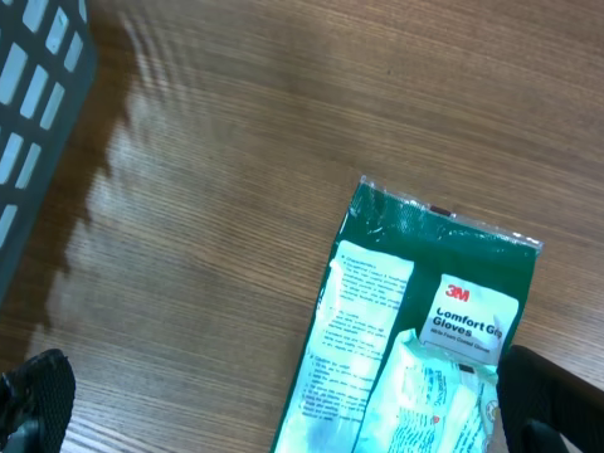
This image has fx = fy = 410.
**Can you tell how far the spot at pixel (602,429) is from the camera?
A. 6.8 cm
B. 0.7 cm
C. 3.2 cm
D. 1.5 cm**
A

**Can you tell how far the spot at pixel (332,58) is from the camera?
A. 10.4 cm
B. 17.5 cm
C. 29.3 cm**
C

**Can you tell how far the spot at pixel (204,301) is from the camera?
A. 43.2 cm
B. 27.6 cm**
B

